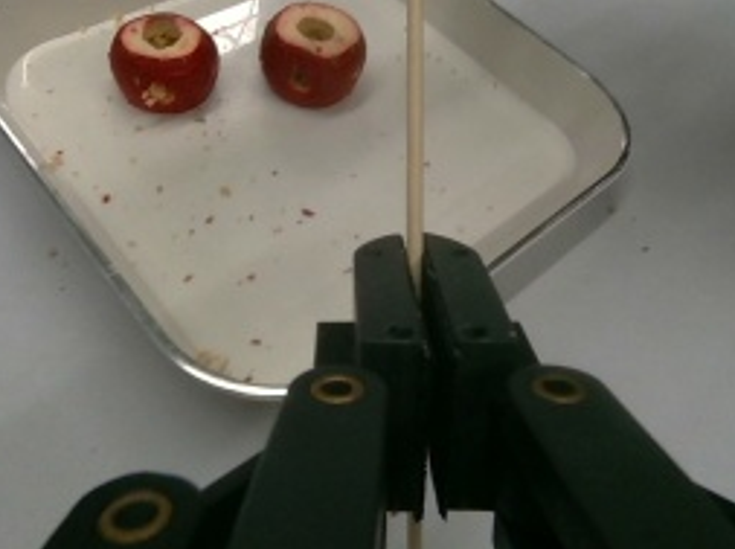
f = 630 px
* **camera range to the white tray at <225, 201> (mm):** 166
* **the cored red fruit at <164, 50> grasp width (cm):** 2.9
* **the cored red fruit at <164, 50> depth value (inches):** 6.7
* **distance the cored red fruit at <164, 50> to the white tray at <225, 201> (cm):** 4.4
